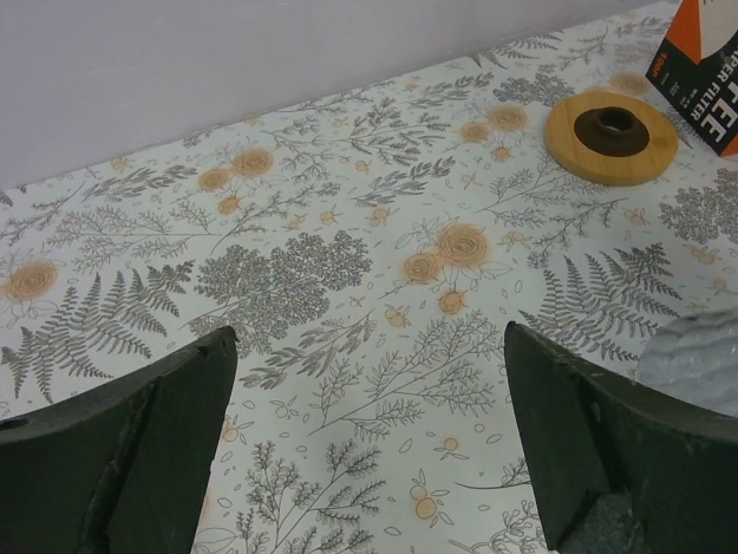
- From where this photo was taken, how far away is the spot at column 147, row 526? (Unit: centimeters)
- 9.1 cm.
- From the viewpoint of this shot, is the wooden disc at column 611, row 138 under 90 cm away? (yes/no)
- Yes.
- Report the point-to-point distance between the wooden disc at column 611, row 138 and the spot at column 61, row 241. (Unit: centimeters)
- 50.6 cm.
- Which is nearer in depth, the spot at column 423, row 509 or the spot at column 28, row 401?
- The spot at column 423, row 509.
